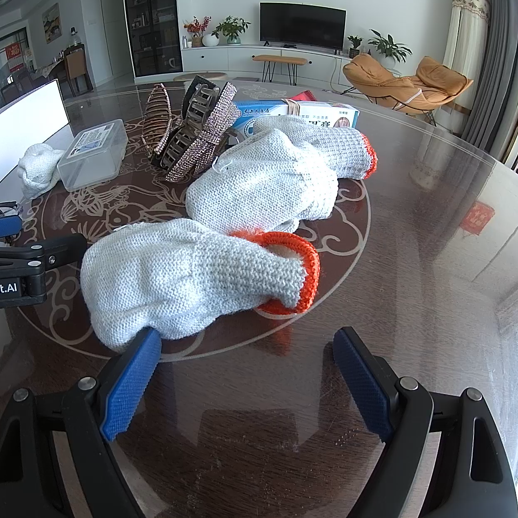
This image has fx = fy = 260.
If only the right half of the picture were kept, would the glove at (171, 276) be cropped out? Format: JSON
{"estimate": "yes"}
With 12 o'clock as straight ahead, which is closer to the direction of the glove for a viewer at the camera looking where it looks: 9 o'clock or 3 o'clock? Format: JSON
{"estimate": "9 o'clock"}
